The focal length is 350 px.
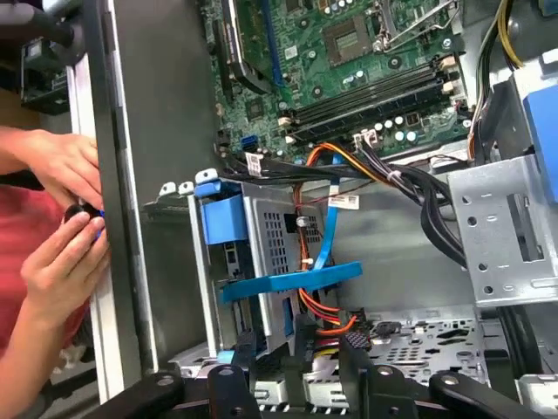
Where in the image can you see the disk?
[254,236]

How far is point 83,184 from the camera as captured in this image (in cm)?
46.0

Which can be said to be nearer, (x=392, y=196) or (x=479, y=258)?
(x=479, y=258)

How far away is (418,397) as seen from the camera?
4.30 inches

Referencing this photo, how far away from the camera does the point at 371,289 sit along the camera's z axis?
0.330 metres

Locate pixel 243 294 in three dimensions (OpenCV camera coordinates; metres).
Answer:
(-0.016, 0.039, 0.167)

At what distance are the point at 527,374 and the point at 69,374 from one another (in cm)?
106.6

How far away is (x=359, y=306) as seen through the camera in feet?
1.084

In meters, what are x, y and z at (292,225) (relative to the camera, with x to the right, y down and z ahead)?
(0.013, 0.010, 0.279)

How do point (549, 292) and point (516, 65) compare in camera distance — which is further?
point (516, 65)

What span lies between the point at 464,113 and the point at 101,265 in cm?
45.7

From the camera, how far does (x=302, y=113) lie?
0.342 m

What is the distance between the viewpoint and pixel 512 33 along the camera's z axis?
0.909 ft

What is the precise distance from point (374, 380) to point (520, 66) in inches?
9.83

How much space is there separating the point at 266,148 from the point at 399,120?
0.135 m

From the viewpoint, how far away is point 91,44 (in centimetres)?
25.6

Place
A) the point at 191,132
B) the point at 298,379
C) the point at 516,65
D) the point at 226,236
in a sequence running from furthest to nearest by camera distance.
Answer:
1. the point at 191,132
2. the point at 516,65
3. the point at 226,236
4. the point at 298,379

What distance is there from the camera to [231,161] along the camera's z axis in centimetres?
31.7
